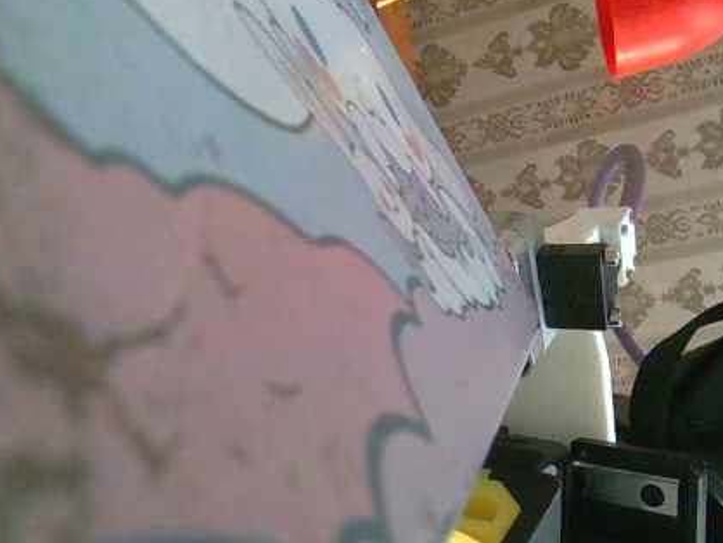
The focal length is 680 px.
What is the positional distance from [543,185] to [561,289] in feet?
1.862

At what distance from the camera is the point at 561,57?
0.709m

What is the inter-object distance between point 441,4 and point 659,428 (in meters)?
0.602

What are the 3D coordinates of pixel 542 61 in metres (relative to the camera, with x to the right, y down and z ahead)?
(0.186, -0.217, 0.714)

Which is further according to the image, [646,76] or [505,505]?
[646,76]

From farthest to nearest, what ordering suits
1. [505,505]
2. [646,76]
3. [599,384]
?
[646,76] > [599,384] > [505,505]

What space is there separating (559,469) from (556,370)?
3.0 centimetres

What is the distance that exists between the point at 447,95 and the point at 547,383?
0.589 m

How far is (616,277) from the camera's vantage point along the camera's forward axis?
0.193 meters

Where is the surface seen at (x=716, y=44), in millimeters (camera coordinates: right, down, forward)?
(341, -218, 671)

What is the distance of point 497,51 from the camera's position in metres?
0.725

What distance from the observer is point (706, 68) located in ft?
2.216

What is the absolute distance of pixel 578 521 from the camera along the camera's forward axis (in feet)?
0.628

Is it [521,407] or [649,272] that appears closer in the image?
[521,407]

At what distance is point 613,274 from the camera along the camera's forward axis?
0.189 meters

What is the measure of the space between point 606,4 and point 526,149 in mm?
232

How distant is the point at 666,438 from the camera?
23.7cm

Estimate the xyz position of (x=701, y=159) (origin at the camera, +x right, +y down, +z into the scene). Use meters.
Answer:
(0.334, -0.110, 0.685)

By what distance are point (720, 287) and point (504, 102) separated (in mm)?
288

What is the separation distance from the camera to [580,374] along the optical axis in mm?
196

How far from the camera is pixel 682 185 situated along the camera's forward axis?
2.271ft

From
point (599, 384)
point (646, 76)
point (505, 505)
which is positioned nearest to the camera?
point (505, 505)
